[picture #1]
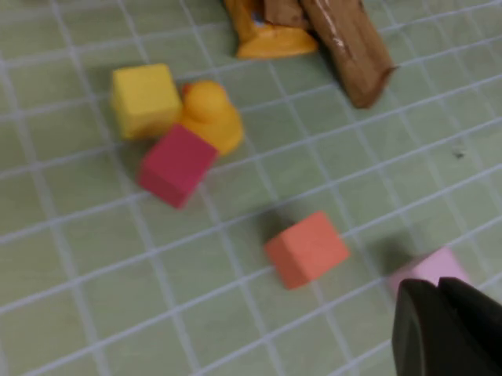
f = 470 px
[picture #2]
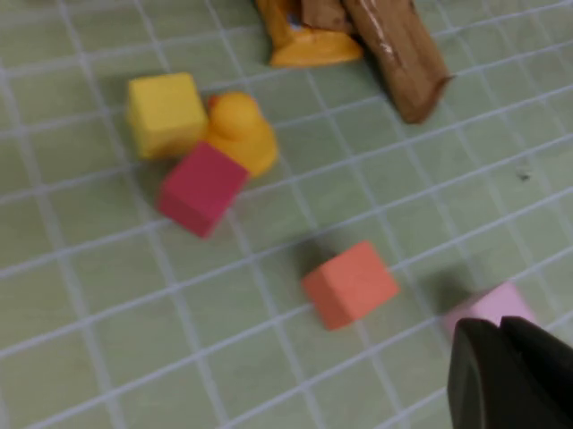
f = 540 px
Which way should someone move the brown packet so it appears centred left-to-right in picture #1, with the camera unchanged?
Left
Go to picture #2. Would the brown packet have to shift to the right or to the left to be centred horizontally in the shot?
Left
